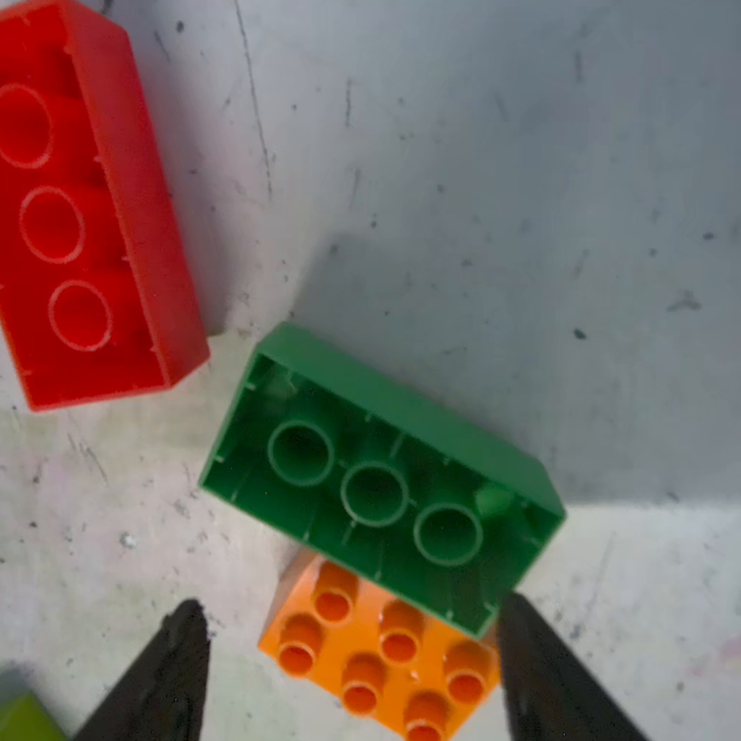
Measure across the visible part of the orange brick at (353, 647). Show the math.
Physical size ≈ 4.7 cm
Edges: (271, 611), (479, 704)
Size in the image = √((479 − 271)² + (704 − 611)²) = 228 px
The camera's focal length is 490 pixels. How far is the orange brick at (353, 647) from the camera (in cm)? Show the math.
Distance = focal length × physical size ÷ size in the image = 490 × 4.7 ÷ 228 = 10.1 cm
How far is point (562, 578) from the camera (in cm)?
11.7
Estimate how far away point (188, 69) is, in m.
0.103
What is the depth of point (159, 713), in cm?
7.2
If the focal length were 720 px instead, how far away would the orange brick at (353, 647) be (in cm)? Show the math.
Distance = focal length × physical size ÷ size in the image = 720 × 4.7 ÷ 228 = 14.8 cm
